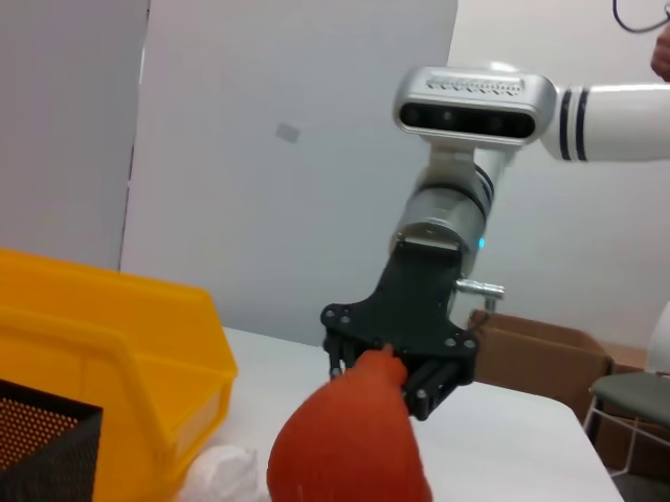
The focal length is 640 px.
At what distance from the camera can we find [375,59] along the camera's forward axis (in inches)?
34.06

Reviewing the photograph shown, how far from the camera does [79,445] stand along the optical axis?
0.283m

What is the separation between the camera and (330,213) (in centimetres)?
89.9

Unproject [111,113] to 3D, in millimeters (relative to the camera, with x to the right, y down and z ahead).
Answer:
(-268, -174, 794)

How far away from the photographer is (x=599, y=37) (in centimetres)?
257.9

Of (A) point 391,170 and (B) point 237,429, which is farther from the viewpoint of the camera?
(A) point 391,170

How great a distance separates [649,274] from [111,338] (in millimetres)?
2852

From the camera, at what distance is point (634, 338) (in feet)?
9.330

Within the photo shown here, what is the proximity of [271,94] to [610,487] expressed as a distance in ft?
2.007

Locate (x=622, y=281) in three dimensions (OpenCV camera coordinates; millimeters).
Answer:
(1278, 122, 2797)

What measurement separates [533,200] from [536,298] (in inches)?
17.15

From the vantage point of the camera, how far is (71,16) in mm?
675

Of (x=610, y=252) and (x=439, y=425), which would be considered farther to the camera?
(x=610, y=252)

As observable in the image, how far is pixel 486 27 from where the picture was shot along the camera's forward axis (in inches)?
101.32

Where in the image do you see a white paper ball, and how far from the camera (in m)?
(225, 472), 0.390 m

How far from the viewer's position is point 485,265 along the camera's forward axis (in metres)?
2.775

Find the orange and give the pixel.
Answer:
(345, 451)

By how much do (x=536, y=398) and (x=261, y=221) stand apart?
42.8 centimetres

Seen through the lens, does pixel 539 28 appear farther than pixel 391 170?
Yes
